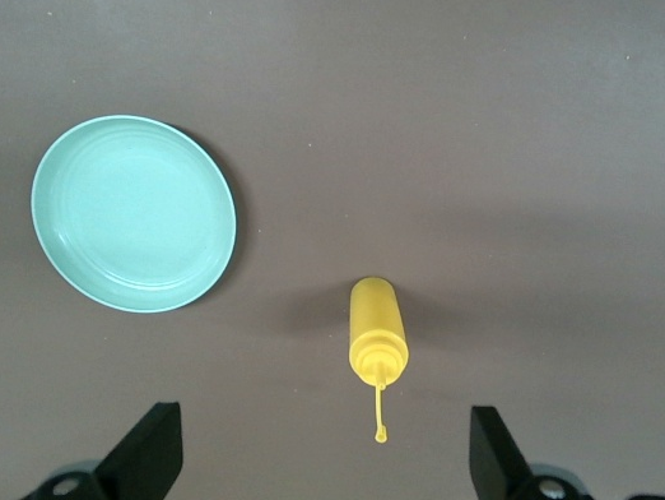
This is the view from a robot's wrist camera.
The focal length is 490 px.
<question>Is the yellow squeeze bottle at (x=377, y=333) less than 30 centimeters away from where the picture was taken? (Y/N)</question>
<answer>N.</answer>
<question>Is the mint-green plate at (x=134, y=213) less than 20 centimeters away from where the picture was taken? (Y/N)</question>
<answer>N.</answer>
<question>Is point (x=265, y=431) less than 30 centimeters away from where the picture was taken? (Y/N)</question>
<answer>N.</answer>
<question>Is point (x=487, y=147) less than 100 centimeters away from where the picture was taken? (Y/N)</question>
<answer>Y.</answer>
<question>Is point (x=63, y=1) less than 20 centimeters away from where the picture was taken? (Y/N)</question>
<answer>N.</answer>
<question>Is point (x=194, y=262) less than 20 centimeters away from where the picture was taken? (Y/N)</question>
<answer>N.</answer>
